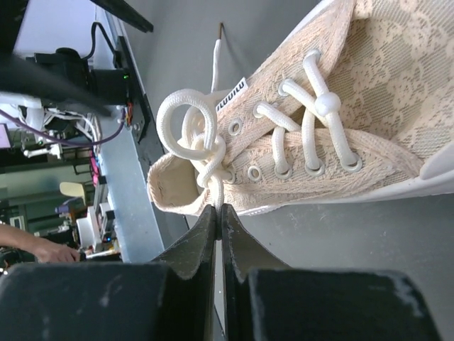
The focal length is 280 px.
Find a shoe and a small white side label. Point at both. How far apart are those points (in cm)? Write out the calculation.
Shoe: at (268, 156), depth ≈ 13.5 cm
Small white side label: at (242, 87), depth ≈ 14.9 cm
Gap in the image plane ≈ 4.0 cm
Depth gap = 14.9 - 13.5 = 1.4 cm
Total distance = sqrt(gap in the image plane^2 + depth gap^2) = sqrt(4.0^2 + 1.4^2) = 4.2 cm
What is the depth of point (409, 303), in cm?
3.2
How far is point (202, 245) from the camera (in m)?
0.09
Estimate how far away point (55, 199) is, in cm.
498.7
